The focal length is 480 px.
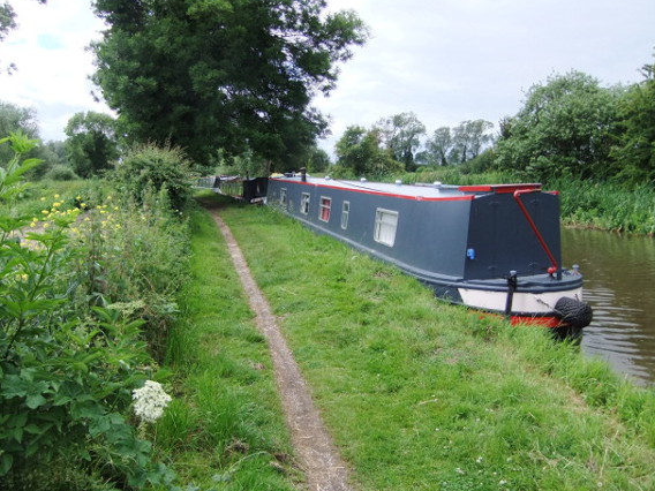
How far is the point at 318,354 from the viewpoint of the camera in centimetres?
544

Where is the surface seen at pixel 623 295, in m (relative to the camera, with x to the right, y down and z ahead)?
(6.31, 1.07, 10.20)

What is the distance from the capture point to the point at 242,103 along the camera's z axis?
2092 centimetres

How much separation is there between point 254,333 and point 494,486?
3.40 m

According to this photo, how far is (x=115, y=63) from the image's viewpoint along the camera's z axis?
18.2 metres

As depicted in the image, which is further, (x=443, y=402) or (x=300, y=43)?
(x=300, y=43)

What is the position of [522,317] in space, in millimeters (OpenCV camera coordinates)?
(2853, 1052, 6973)

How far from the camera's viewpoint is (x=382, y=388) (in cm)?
464

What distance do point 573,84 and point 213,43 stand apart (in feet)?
79.4

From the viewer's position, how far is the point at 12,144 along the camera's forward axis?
2042 millimetres

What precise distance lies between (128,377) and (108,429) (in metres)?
0.25

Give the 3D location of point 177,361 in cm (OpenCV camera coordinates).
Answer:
(-142, 110, 452)

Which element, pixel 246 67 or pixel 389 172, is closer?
pixel 246 67

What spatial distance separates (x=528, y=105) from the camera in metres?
32.8

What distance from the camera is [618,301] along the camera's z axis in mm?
9783

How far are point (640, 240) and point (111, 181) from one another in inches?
695

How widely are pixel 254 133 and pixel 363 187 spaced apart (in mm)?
10502

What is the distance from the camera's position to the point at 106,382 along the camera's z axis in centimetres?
215

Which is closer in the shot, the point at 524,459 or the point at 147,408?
the point at 147,408

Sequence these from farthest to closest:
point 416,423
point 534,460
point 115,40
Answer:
1. point 115,40
2. point 416,423
3. point 534,460

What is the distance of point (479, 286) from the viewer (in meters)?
7.08

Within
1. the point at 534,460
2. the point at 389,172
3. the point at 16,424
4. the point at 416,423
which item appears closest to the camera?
the point at 16,424

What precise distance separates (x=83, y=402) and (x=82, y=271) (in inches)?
89.5
